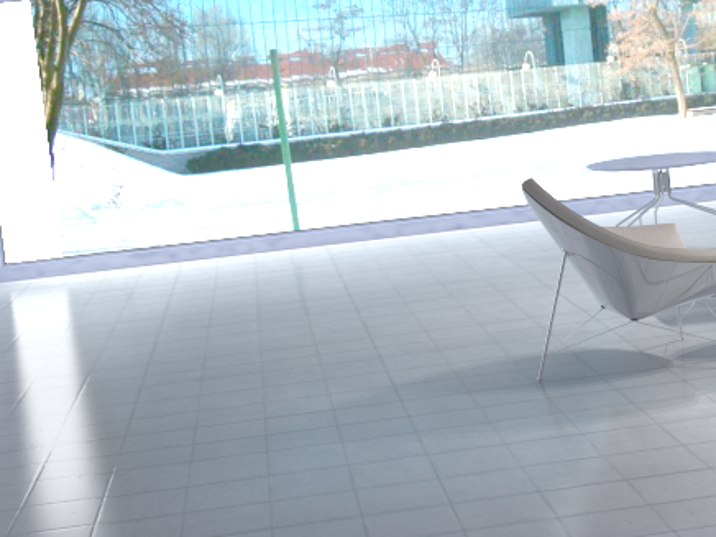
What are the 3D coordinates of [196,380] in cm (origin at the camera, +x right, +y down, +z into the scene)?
(-67, 46, 615)

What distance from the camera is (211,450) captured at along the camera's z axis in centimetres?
496

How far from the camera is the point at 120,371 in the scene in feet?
21.3

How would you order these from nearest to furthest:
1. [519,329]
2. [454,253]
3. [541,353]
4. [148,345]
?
[541,353] < [519,329] < [148,345] < [454,253]

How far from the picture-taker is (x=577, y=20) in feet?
38.9

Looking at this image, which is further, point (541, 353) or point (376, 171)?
point (376, 171)

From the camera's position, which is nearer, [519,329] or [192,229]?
[519,329]

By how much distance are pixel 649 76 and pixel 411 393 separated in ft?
23.5

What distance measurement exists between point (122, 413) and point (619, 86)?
727 centimetres

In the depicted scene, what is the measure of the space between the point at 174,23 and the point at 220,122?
0.86m

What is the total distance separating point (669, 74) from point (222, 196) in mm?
3823

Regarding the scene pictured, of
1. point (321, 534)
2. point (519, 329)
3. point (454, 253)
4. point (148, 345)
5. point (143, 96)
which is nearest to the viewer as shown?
point (321, 534)

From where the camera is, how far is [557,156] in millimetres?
11984

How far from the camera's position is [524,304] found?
7060mm

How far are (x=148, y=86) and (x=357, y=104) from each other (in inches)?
65.6

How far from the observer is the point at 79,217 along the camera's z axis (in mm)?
11748

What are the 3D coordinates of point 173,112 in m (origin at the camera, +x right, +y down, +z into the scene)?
(-1.47, -1.25, 11.69)

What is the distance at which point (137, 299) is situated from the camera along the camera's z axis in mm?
8630

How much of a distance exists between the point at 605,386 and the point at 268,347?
1.96 meters

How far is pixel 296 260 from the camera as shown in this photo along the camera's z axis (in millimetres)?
9624

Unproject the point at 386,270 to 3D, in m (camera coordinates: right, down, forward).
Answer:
(0.18, 0.01, 8.73)

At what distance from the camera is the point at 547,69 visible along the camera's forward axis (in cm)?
1188

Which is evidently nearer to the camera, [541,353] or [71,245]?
[541,353]
